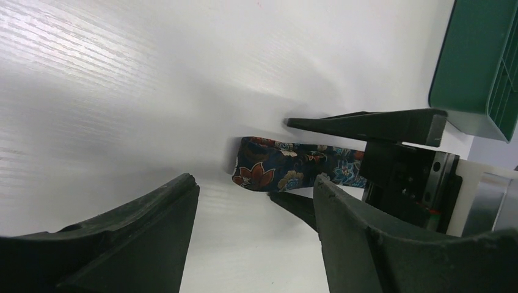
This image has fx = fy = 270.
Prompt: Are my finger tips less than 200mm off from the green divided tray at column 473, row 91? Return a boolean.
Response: false

